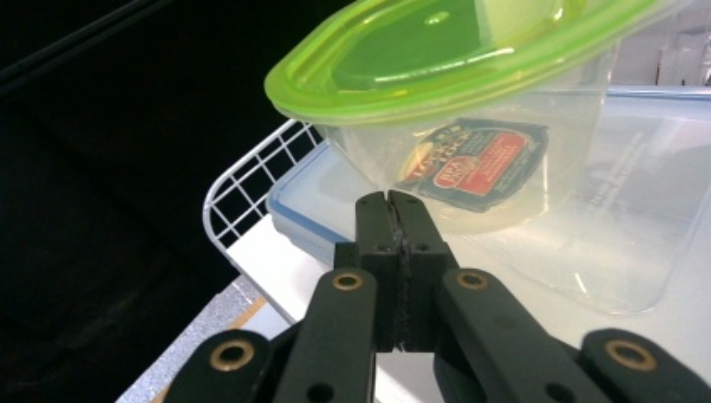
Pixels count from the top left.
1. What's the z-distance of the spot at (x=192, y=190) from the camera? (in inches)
Approximately 45.8 in.
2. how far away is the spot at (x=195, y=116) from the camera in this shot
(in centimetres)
Approximately 110.0 cm.
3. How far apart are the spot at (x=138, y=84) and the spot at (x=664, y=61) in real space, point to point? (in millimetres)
Approximately 1607 mm.
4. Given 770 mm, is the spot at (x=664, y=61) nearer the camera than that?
Nope.
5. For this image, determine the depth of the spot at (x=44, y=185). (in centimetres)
Approximately 93.5 cm.
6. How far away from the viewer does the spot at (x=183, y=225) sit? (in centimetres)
Approximately 118.5 cm.
